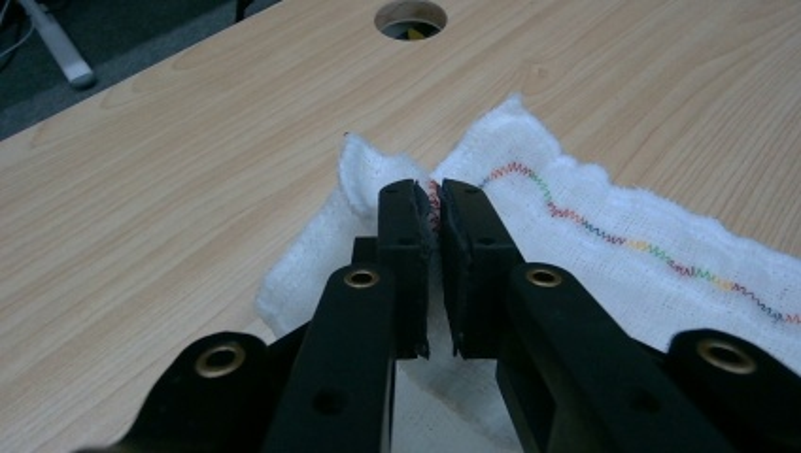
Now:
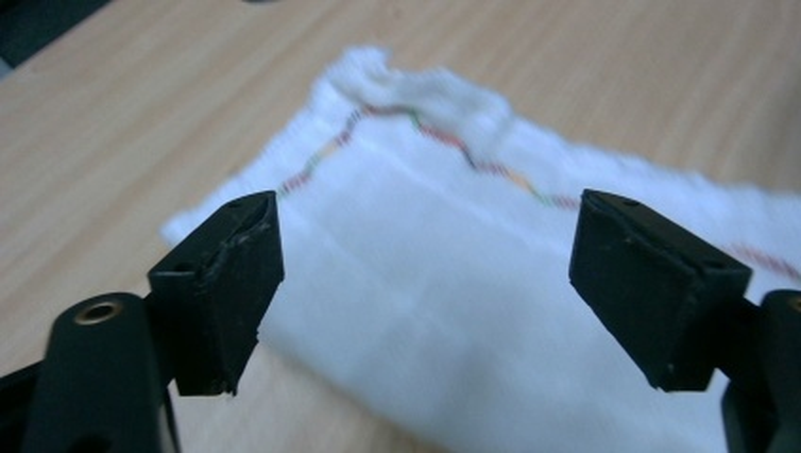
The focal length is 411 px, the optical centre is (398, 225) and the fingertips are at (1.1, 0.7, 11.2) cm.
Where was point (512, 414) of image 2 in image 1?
out of view
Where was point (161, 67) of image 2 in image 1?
[302, 84]
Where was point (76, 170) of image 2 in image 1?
[213, 174]
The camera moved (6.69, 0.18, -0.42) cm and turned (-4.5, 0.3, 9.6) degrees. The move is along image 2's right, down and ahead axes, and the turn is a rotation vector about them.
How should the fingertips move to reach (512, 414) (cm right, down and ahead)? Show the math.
In image 1: out of view, so can't triangulate
Depth ≈ 14.0 cm
Right of the camera = (x − centre x) × depth ÷ focal length = (512 − 398) × 14.0 ÷ 411 = 3.9 cm
Down from the camera = (y − centre y) × depth ÷ focal length = (414 − 225) × 14.0 ÷ 411 = 6.4 cm
From the fingertips = (right, down, depth) − fingertips = (3.9, 6.4, 14.0) − (1.1, 0.7, 11.2) = (2.8, 5.7, 2.8) cm
Between the fingers? no
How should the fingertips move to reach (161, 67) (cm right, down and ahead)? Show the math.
In image 1: (302, 84)
Lens distortion: small
Without the rotation = (302, 84) rotated by (4.5, -0.3, -9.6) degrees = (271, 66)
Shift in x = 271 − 161 = 110 px
Pixels from centre = 271 − 398 = -127 px
Depth = (focal length × move right − pixels from centre × move ahead) ÷ shift = (411 × 6.69 − (-127) × (-0.42)) ÷ 110 = (2749.59 − 53.34) ÷ 110 = 2696.25 ÷ 110 = 24.5 cm
Right of the camera ≈ -14.3 cm
Down from the camera ≈ -9.6 cm
From the fingertips = (right, down, depth) − fingertips = (-14.3, -9.6, 24.5) − (1.1, 0.7, 11.2) = (-15.4, -10.3, 13.3) cm
Between the fingers? no
